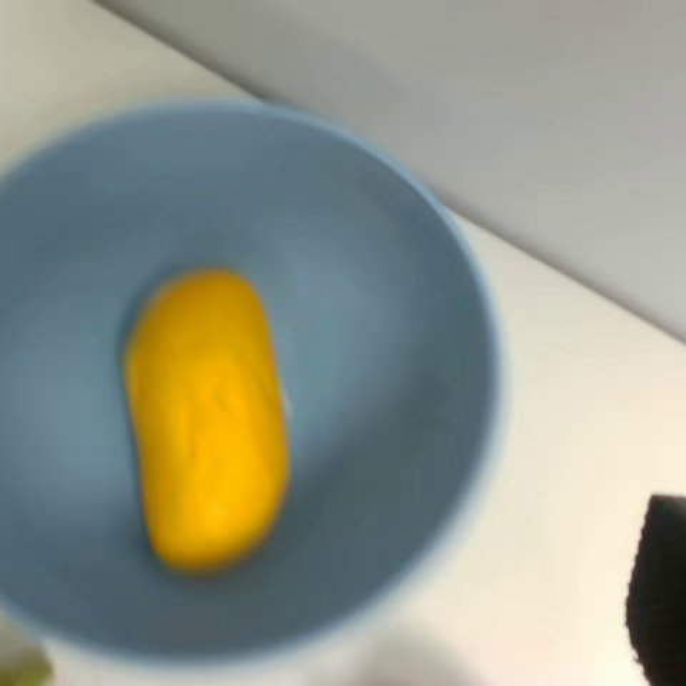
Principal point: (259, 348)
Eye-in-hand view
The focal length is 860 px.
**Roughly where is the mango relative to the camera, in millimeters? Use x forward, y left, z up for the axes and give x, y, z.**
(317, 21, -16)

